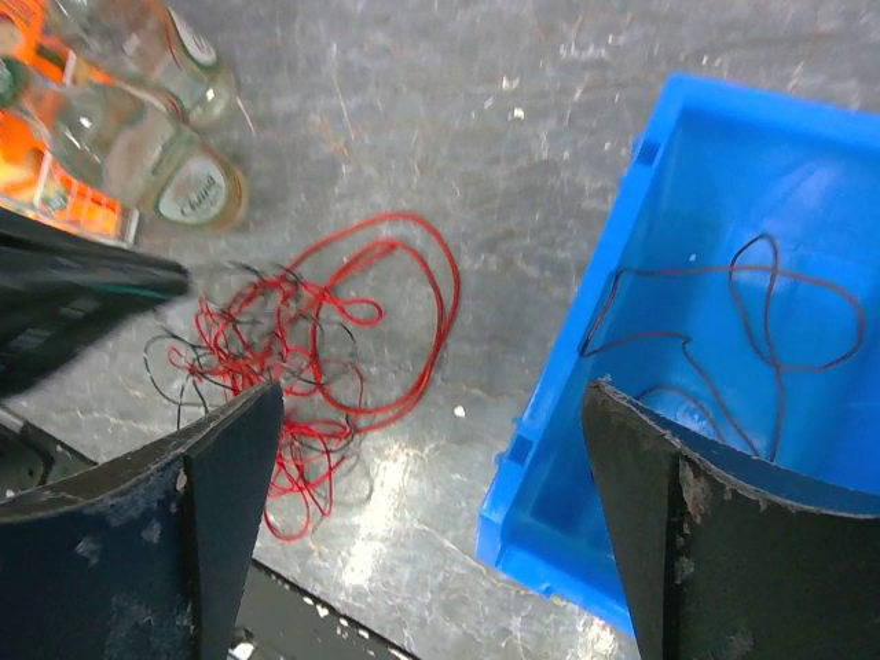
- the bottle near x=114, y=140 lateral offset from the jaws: Left 0.18 meters.
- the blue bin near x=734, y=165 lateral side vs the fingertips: Right.
